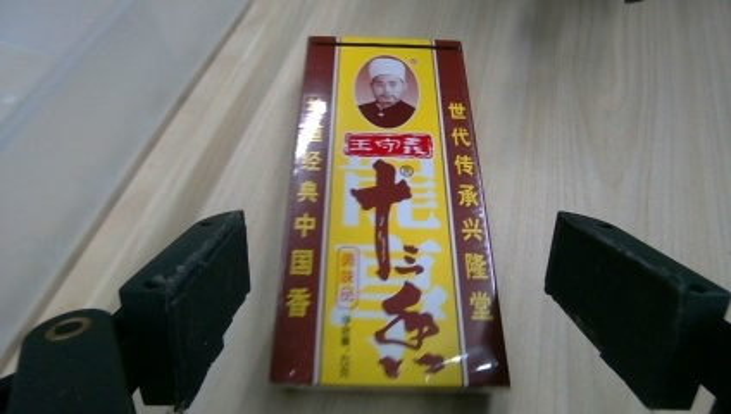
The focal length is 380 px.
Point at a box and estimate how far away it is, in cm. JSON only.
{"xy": [388, 323], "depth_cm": 9.5}
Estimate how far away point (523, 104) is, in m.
0.164
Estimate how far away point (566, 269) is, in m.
0.086
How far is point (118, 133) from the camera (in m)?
0.123
